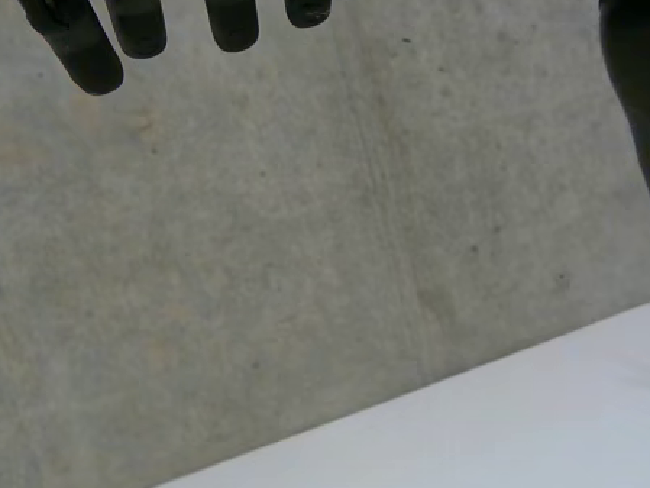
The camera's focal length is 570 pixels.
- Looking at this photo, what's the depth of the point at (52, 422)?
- Close to 64.0 cm.
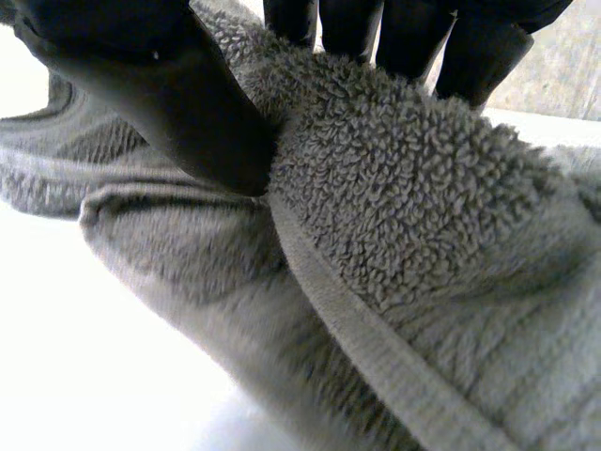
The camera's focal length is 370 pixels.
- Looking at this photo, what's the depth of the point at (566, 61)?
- Close to 46.3 cm.
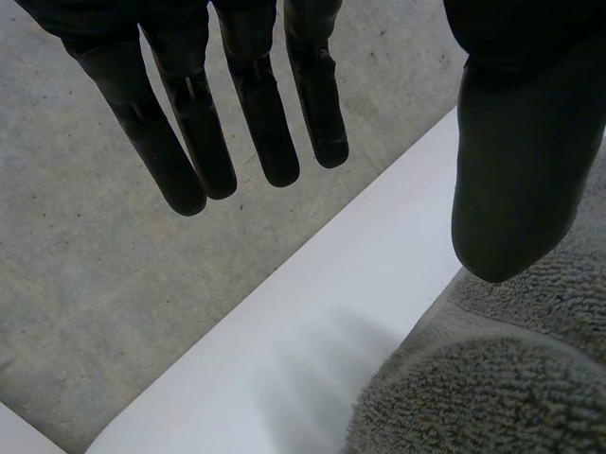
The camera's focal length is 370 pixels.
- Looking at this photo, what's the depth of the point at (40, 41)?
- Close to 42.4 cm.
